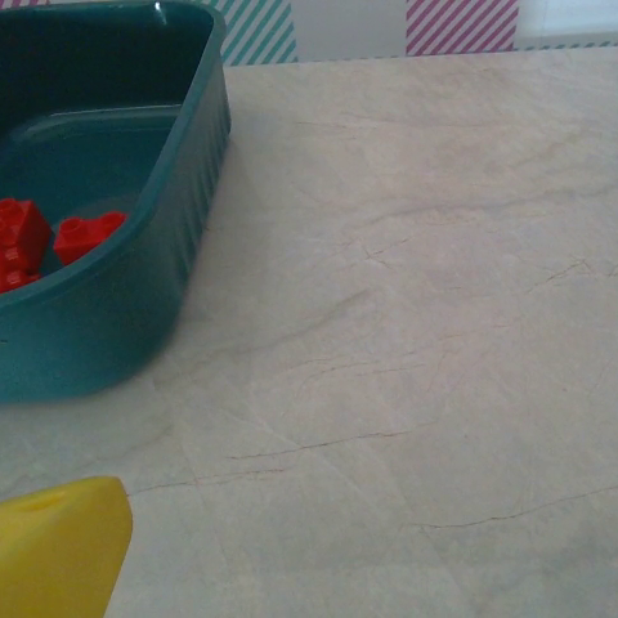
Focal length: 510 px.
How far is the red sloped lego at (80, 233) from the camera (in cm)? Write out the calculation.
Physical span ≈ 2.8 cm
Endpoints: (55, 250), (115, 211)
Span in pixels = √((115 - 55)² + (250 - 211)²) = 72 px
Depth = focal length · physical span / span in pixels = 510 · 2.8 / 72 = 19.8 cm
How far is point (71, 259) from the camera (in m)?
0.21
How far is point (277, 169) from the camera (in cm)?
29.0
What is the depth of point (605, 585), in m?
0.14
